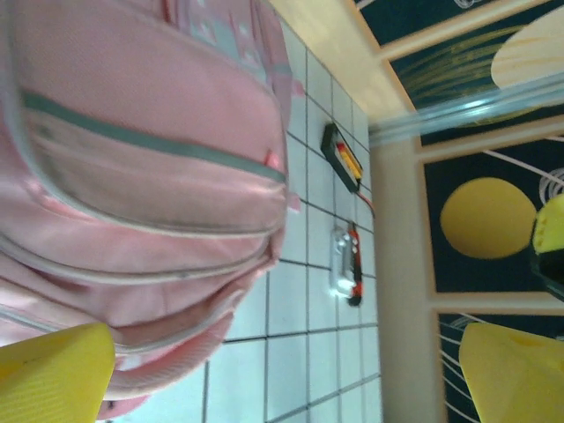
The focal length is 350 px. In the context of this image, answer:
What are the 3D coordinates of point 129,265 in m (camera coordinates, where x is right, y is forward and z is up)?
(-0.094, 0.218, -0.033)

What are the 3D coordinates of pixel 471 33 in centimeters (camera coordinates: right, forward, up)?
(33.5, 60.6, 31.6)

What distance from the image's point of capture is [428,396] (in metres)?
0.716

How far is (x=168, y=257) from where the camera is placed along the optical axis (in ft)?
0.773

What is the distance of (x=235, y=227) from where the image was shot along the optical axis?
264 millimetres

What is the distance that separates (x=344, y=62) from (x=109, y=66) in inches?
22.52

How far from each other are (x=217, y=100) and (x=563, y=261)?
37.4 cm

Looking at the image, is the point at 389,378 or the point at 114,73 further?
the point at 389,378

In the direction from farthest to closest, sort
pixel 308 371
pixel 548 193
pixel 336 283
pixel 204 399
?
1. pixel 548 193
2. pixel 336 283
3. pixel 308 371
4. pixel 204 399

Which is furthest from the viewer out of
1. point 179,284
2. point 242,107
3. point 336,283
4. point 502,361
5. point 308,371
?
point 336,283

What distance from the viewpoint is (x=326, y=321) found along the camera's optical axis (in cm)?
57.0

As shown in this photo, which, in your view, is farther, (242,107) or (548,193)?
(548,193)

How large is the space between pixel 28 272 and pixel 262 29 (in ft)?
1.209

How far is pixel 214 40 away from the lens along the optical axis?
1.031ft

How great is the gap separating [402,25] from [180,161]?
539 mm

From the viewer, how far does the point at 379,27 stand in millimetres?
599

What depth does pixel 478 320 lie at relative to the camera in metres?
0.704

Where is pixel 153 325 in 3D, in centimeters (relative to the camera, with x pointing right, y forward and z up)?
(-8.6, 23.5, -7.6)

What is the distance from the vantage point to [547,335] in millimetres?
639

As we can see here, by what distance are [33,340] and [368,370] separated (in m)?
0.702

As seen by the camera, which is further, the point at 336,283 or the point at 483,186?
the point at 483,186

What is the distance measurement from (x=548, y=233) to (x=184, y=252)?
0.364 meters

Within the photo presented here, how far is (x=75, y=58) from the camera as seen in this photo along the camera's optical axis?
19.2 cm
